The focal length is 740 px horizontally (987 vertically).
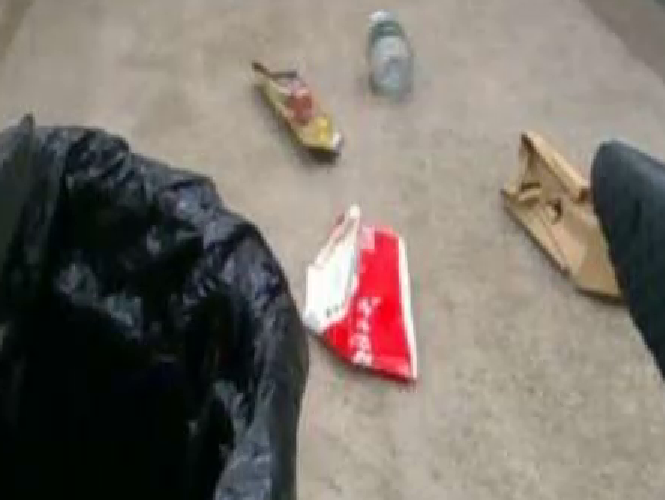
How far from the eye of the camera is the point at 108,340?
343 millimetres

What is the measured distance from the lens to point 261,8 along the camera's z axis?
123.4 centimetres

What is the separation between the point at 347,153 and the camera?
0.908 m

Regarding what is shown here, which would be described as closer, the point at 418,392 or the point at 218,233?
the point at 218,233

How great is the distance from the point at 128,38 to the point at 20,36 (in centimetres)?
18.6

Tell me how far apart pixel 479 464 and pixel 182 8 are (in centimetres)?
86.2

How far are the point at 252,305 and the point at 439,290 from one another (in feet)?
1.583

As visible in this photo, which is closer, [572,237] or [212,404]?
[212,404]

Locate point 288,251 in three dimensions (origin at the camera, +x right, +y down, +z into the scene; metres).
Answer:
(-0.047, 0.000, 0.775)

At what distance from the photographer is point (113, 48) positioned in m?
1.131

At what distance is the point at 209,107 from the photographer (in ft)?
3.267

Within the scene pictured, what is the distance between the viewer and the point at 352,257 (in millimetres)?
736

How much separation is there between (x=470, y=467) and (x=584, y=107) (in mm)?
528

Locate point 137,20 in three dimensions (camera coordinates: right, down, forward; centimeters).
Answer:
(-33.3, -29.4, 120.8)

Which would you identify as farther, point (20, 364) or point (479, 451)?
point (479, 451)

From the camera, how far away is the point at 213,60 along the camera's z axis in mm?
1095

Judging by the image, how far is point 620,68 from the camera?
42.00 inches

